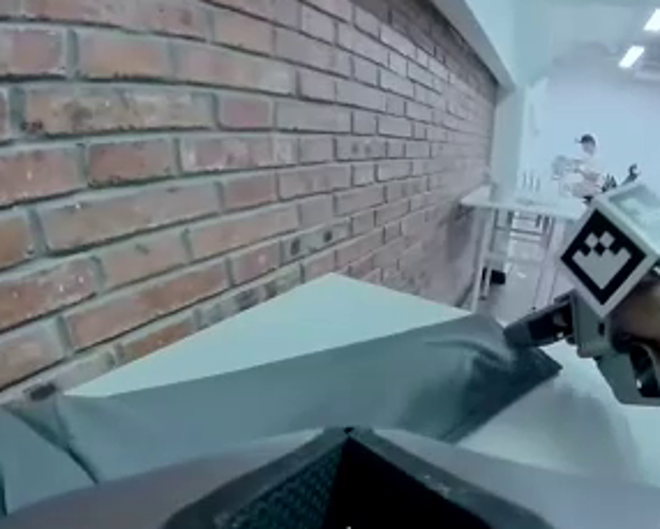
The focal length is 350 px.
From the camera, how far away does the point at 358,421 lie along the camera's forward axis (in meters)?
0.276

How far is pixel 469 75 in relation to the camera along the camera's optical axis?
57.61 inches

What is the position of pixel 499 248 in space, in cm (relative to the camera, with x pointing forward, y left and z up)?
(200.1, -104.4, 10.0)

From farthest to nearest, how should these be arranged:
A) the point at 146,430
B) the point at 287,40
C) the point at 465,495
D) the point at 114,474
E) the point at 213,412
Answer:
the point at 287,40 > the point at 213,412 > the point at 146,430 > the point at 114,474 > the point at 465,495

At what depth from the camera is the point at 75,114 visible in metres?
0.300

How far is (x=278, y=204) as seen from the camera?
588mm

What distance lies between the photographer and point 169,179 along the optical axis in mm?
412

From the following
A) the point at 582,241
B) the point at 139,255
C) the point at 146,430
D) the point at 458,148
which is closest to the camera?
the point at 582,241

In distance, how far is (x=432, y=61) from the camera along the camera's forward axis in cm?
105.5

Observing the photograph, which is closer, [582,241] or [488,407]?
[582,241]

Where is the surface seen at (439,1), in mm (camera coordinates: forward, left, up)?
(850, -318, 778)

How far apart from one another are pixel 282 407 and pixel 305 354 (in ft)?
0.270

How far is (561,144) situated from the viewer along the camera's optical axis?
2.445 m

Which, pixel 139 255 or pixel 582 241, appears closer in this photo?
pixel 582 241

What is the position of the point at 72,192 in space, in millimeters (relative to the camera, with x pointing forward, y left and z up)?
(317, 273, 75)

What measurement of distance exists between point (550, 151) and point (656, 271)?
294.2 centimetres

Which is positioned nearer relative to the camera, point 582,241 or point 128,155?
point 582,241

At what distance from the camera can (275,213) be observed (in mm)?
590

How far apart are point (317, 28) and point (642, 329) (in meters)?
0.663

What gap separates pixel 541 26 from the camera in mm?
1764

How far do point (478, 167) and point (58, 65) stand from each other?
2061 millimetres

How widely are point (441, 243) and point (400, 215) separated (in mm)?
545

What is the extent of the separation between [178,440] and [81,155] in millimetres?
300
